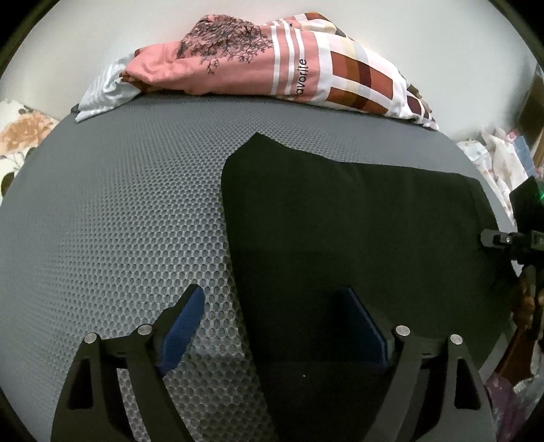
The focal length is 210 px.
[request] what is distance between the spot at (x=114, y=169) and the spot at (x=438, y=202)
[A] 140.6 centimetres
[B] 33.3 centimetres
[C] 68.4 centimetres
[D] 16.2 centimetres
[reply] B
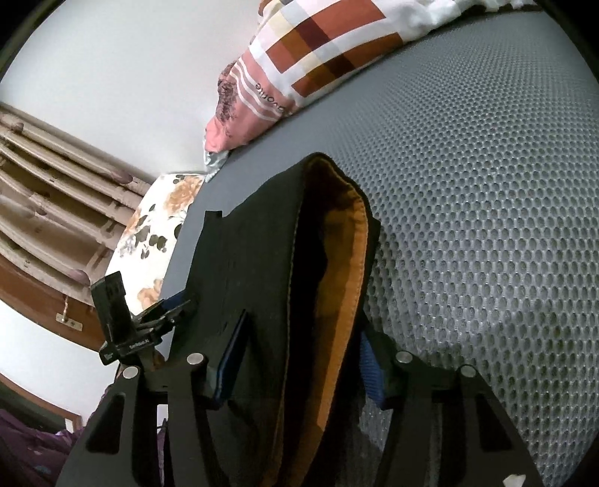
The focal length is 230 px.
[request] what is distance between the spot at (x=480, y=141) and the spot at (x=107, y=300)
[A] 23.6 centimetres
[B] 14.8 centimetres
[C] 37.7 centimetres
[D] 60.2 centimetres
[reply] C
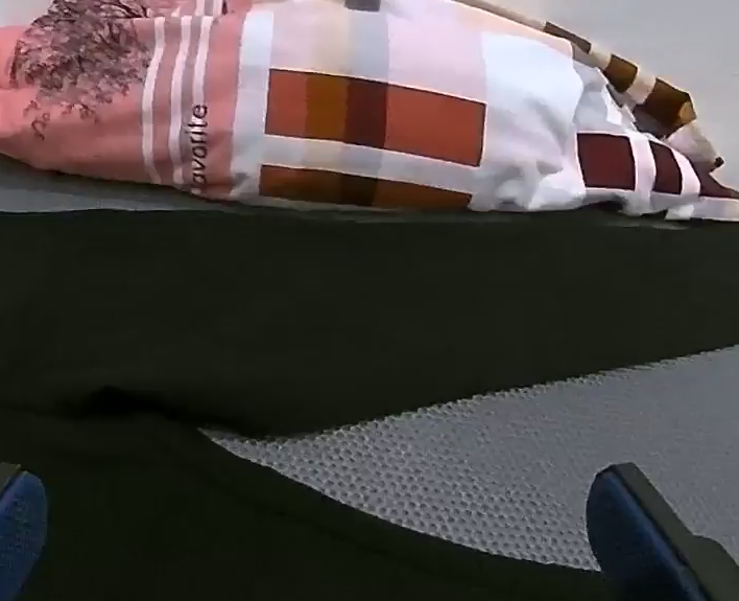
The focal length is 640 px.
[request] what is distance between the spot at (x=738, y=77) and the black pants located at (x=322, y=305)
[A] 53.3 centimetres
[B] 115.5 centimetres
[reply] A
